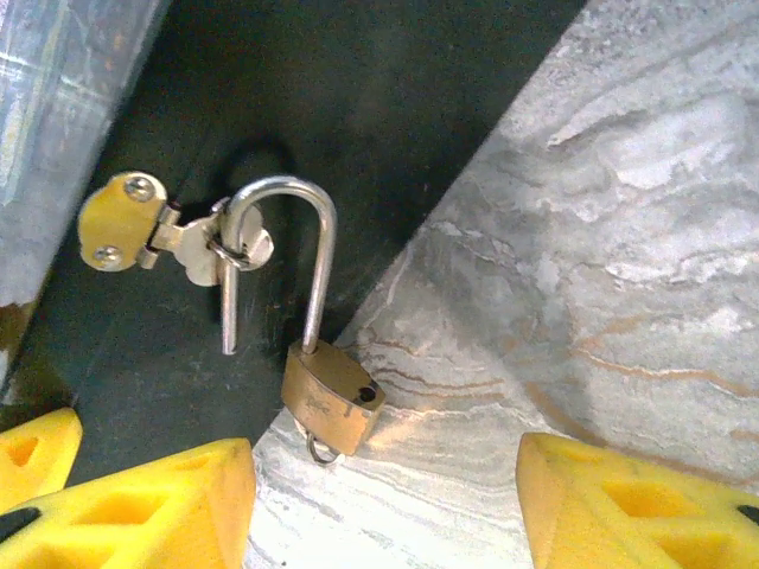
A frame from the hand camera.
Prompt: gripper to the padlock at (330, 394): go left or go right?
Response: Left, as far as I can tell.

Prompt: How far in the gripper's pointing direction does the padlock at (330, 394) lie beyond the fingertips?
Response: Around 2.9 centimetres forward.

